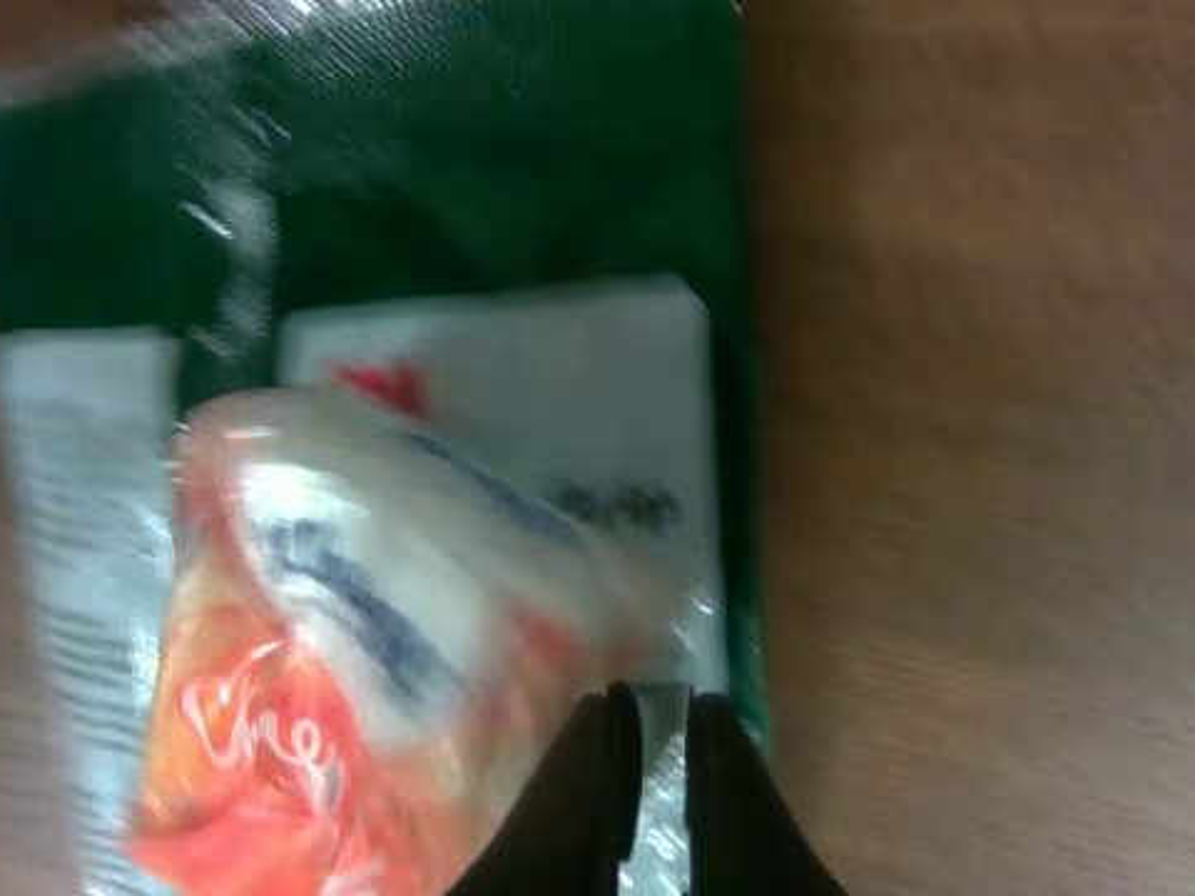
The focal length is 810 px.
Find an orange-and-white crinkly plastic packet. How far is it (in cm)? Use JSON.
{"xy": [404, 611], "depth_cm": 10.3}
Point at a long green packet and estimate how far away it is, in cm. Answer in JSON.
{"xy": [304, 190], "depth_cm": 12.4}
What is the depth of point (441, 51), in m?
0.114
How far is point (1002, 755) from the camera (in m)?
0.112
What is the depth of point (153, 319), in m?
0.138
